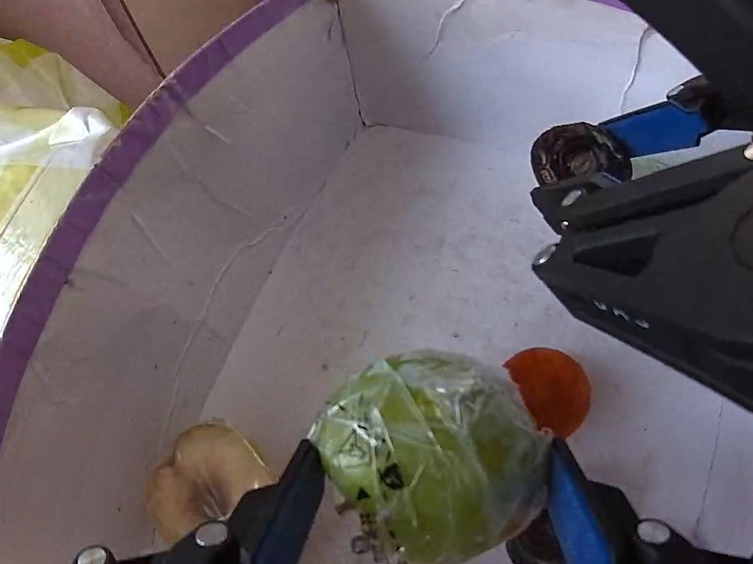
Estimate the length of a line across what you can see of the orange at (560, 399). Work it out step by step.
Physical span ≈ 3.4 cm
Endpoints: (534, 349), (577, 429)
Apparent span = √((577 − 534)² + (429 − 349)²) = 91 px
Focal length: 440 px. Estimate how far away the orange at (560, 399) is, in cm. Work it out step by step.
Depth = focal length × physical span / apparent span = 440 × 3.4 / 91 = 16.4 cm
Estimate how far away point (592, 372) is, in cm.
18.5
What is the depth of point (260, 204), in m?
0.195
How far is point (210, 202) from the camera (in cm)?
16.3
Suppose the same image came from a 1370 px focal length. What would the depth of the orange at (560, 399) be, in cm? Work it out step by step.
Depth = focal length × physical span / apparent span = 1370 × 3.4 / 91 = 51.2 cm
